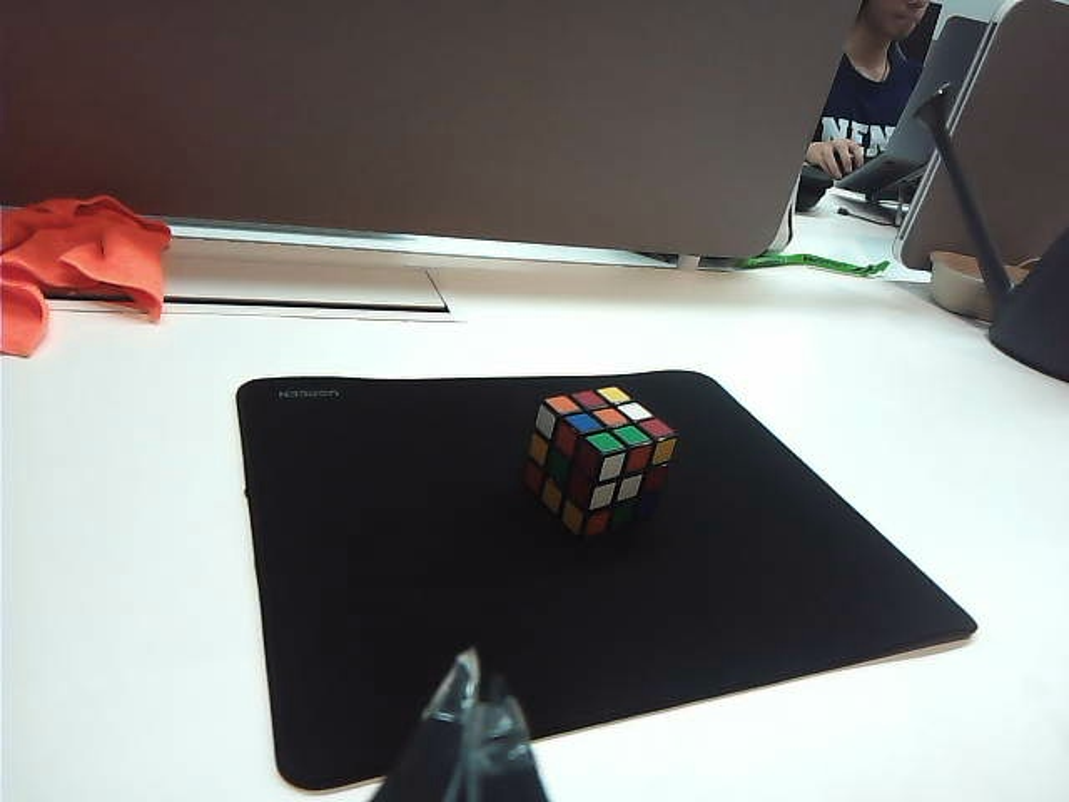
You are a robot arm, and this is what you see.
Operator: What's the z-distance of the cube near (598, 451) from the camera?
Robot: 15.3 inches
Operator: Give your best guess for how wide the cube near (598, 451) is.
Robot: 3.1 inches
